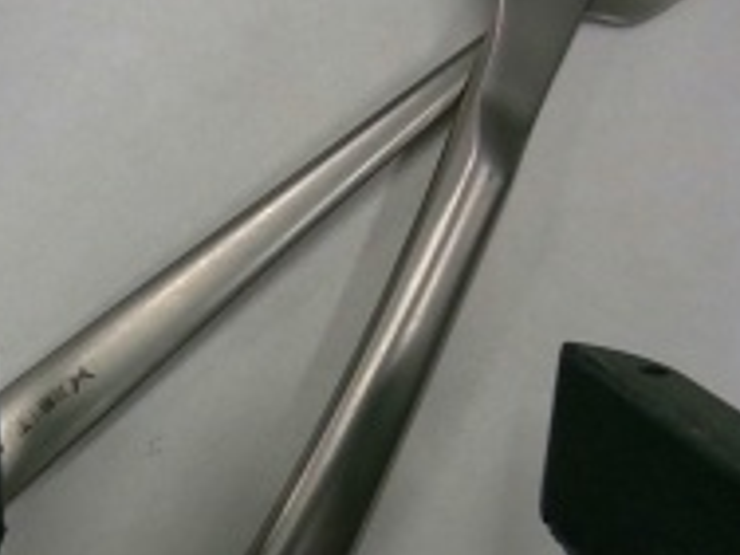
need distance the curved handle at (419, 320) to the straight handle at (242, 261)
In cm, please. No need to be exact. 3
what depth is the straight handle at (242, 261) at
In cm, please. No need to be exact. 13
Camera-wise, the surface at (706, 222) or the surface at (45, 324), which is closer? surface at (45, 324)
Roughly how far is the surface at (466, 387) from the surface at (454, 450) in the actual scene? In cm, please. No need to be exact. 1
